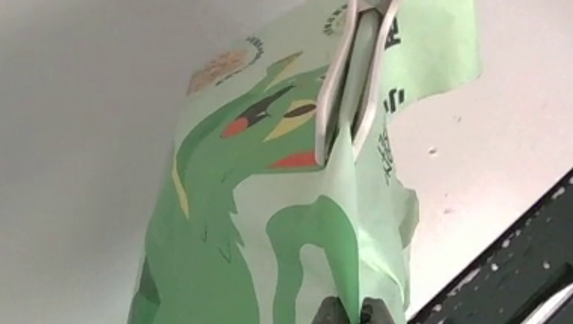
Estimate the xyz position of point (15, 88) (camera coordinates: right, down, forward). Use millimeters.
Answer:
(-136, -36, 353)

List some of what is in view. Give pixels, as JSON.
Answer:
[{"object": "clip", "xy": [362, 36]}]

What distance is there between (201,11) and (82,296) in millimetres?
168

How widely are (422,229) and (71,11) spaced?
22.9cm

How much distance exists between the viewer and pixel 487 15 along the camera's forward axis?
418 mm

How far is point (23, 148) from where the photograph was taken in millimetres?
350

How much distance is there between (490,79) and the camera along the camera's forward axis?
16.25 inches

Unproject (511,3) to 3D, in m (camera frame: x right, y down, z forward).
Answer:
(0.148, -0.103, 0.423)

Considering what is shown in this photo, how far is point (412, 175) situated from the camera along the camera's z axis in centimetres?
39.2

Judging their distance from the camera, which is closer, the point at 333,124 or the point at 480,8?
the point at 333,124

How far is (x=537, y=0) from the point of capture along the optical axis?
42.7cm

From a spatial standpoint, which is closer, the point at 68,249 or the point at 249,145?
the point at 249,145

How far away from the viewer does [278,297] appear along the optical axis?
0.15m

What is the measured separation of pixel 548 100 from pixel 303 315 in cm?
33.2

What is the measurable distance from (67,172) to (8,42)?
0.233ft

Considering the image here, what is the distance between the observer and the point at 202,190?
8.53 inches

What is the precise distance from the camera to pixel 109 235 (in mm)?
352

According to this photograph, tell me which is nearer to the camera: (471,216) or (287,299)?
(287,299)
